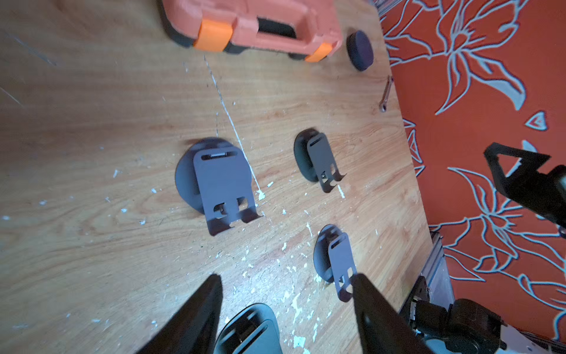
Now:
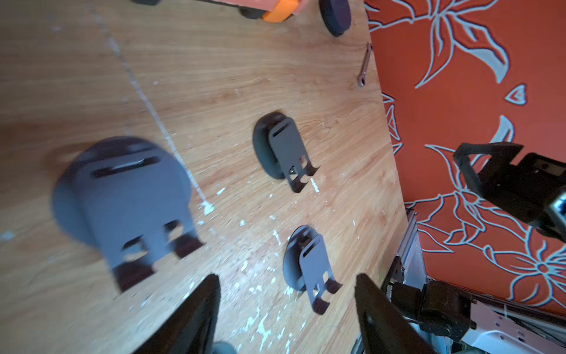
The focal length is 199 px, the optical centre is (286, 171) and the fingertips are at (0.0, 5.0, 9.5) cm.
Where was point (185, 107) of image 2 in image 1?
[251, 121]
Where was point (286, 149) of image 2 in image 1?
[319, 157]
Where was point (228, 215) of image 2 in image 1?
[274, 203]
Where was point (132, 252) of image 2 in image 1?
[217, 214]
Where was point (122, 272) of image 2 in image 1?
[212, 224]
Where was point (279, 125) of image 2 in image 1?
[314, 138]
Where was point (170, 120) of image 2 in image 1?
[241, 129]
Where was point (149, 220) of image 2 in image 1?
[228, 193]
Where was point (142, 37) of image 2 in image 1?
[228, 74]
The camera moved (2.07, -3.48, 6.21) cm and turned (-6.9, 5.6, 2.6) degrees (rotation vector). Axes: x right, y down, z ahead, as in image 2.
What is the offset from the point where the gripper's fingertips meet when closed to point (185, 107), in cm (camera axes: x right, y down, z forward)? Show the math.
In image 1: (251, 121)
Lens distortion: small
Without the rotation = (251, 121) rotated by (6.9, -5.6, -2.6) degrees = (226, 95)
Disparity in x = 226 - 185 = 41 px
Pixels from centre = 226 - 286 = -60 px
Depth = (focal length × move right - pixels from centre × move ahead) / disparity = (199 × 2.07 - (-60) × 6.21) / 41 = (411.93 - (-372.6)) / 41 = 784.53 / 41 = 19.1 cm
Right of the camera ≈ -9.7 cm
Down from the camera ≈ -5.7 cm
From the fingertips = (right, down, depth) - fingertips = (-9.7, -5.7, 19.1) - (0.0, 5.0, 9.5) = (-9.7, -10.7, 9.6) cm
Between the fingers? no
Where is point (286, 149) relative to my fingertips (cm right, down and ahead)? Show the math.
In image 1: (319, 157)
Lens distortion: small
Without the rotation = (319, 157) rotated by (6.9, -5.6, -2.6) degrees = (298, 132)
Disparity in y = 132 - 149 = -17 px
Pixels from centre = 132 - 171 = -39 px
Depth = (focal length × move down - pixels from centre × move ahead) / disparity = (199 × (-3.48) - (-39) × 6.21) / (-17) = (-692.52 - (-242.19)) / (-17) = -450.33 / (-17) = 26.5 cm
Right of the camera = (x - centre x) × depth / focal length = (286 - 286) × 26.5 / 199 = 0.0 cm
Down from the camera = (y - centre y) × depth / focal length = (149 - 171) × 26.5 / 199 = -2.9 cm
From the fingertips = (right, down, depth) - fingertips = (0.0, -2.9, 26.5) - (0.0, 5.0, 9.5) = (0.0, -7.9, 17.0) cm
Between the fingers? no
